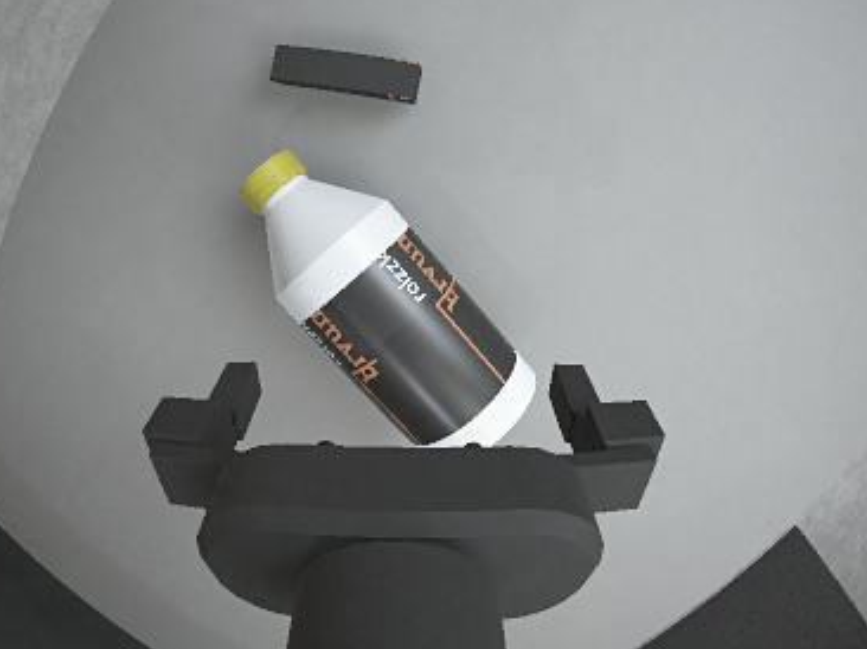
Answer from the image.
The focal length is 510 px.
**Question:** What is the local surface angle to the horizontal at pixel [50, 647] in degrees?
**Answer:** 90 deg

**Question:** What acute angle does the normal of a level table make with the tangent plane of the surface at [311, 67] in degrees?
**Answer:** 90 deg

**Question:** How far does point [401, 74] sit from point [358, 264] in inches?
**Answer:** 3.5 inches

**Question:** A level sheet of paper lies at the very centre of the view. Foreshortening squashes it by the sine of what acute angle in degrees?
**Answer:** 71 deg

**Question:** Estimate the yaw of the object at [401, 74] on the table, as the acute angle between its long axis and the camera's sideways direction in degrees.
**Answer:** 11 deg

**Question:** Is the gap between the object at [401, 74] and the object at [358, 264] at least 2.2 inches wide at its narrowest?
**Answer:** no

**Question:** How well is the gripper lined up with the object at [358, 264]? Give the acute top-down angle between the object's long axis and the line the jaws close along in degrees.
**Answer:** 49 deg

